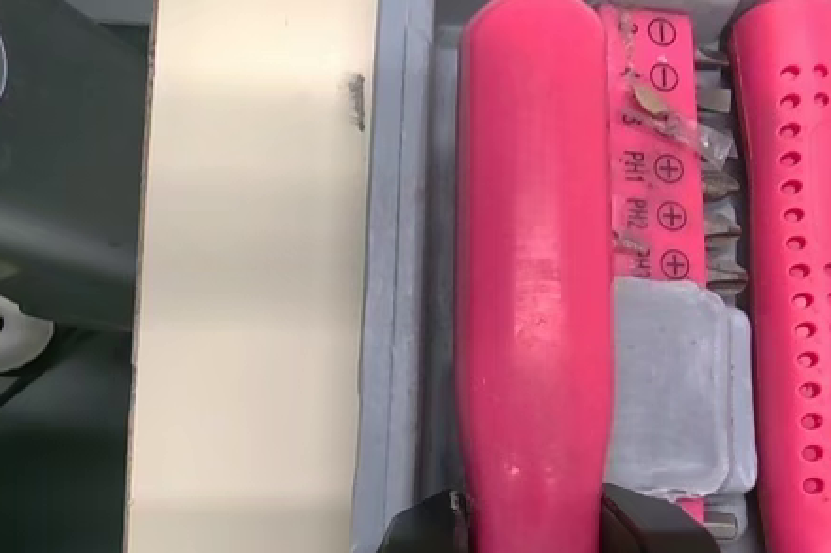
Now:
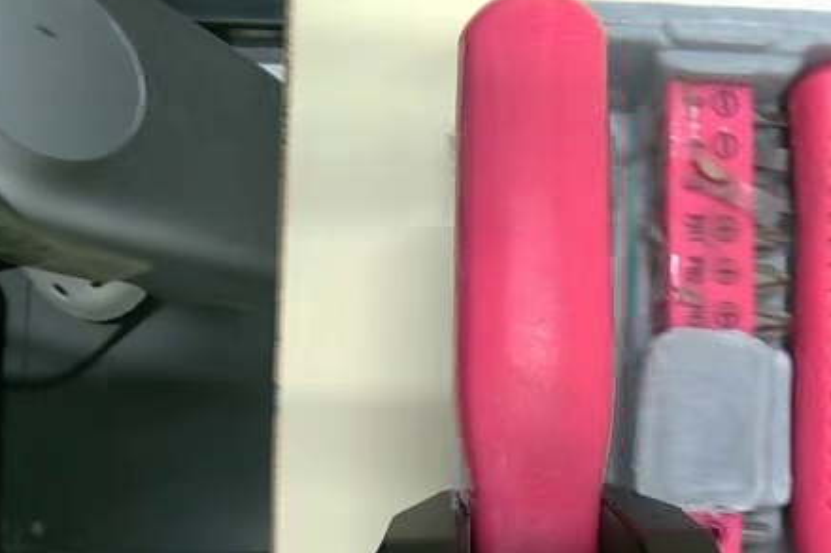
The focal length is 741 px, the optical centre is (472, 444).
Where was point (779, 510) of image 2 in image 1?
[743, 498]
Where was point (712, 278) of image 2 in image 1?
[657, 223]
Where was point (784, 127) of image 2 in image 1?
[727, 66]
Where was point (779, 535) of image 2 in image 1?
[745, 527]
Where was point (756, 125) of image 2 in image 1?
[697, 59]
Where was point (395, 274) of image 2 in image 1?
[282, 232]
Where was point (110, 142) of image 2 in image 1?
out of view
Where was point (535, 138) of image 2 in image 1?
moved
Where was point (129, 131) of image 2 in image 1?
out of view
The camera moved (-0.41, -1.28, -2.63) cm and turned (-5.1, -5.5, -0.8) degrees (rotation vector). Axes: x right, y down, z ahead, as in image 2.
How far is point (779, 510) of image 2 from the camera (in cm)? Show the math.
Match in image 1: (743, 498)
Lens distortion: small
With the camera's turn undone = (743, 498) rotated by (5.1, 5.5, 0.8) degrees = (826, 437)
Disparity in y = 437 - 510 = -73 px
Pixels from centre = 437 - 444 = -7 px
Depth = (focal length · move down - pixels from centre · move ahead) / disparity = (741 · (-1.28) - (-7) · (-2.63)) / (-73) = (-948.48 - 18.41) / (-73) = -966.89 / (-73) = 13.2 cm
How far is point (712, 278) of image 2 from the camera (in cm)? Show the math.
Match in image 1: (657, 223)
Lens distortion: small
With the camera's turn undone = (657, 223) rotated by (5.1, 5.5, 0.8) degrees = (746, 144)
Disparity in y = 144 - 278 = -134 px
Pixels from centre = 144 - 444 = -300 px
Depth = (focal length · move down - pixels from centre · move ahead) / disparity = (741 · (-1.28) - (-300) · (-2.63)) / (-134) = (-948.48 - 789) / (-134) = -1737.48 / (-134) = 13.0 cm
